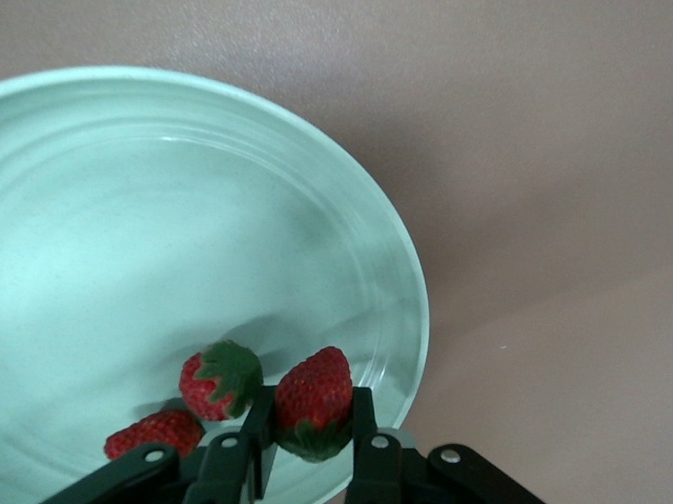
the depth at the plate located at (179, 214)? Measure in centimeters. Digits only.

15.1

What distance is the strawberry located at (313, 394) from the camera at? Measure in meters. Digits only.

0.138

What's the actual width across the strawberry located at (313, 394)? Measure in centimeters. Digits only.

2.6

